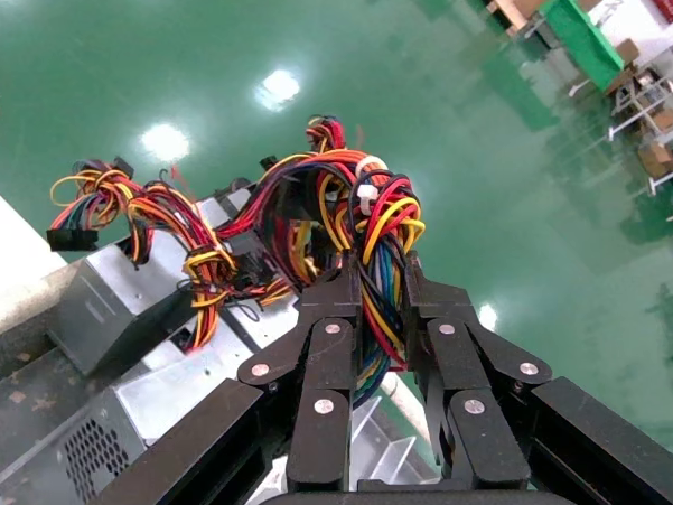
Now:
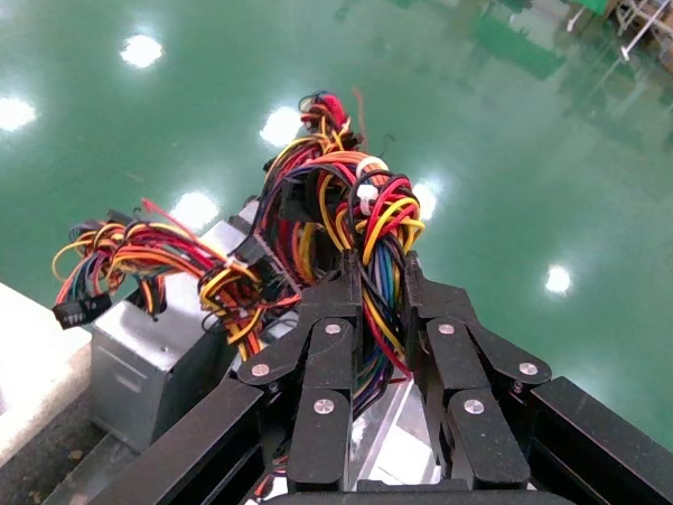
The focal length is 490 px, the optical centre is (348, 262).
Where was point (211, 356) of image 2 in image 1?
[167, 308]
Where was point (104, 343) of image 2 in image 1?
[88, 275]
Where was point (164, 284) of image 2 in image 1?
[151, 239]
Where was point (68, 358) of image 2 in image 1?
[46, 275]
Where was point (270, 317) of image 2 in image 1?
[232, 299]
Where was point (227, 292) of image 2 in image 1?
[208, 268]
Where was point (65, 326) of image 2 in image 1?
[53, 248]
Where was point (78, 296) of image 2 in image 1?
[72, 225]
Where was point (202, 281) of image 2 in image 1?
[192, 253]
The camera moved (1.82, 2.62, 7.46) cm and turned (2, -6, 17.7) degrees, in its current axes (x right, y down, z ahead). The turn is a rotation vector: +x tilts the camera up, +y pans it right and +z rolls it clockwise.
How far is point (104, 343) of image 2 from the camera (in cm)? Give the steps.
Match in image 1: (88, 275)
Lens distortion: small
Without the rotation = (88, 275) rotated by (-2, 6, -17.7) degrees = (167, 358)
Disparity in x = 167 − 104 = 63 px
Pixels from centre = 167 − 348 = -181 px
Depth = (focal length × move right − pixels from centre × move ahead) / disparity = (490 × 1.82 − (-181) × 7.46) / 63 = (891.8 − (-1350.26)) / 63 = 2242.06 / 63 = 35.6 cm
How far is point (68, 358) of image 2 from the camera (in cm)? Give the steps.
Match in image 1: (46, 275)
Lens distortion: small
Without the rotation = (46, 275) rotated by (-2, 6, -17.7) degrees = (130, 370)
Disparity in x = 130 − 68 = 62 px
Pixels from centre = 130 − 348 = -218 px
Depth = (focal length × move right − pixels from centre × move ahead) / disparity = (490 × 1.82 − (-218) × 7.46) / 62 = (891.8 − (-1626.28)) / 62 = 2518.08 / 62 = 40.6 cm
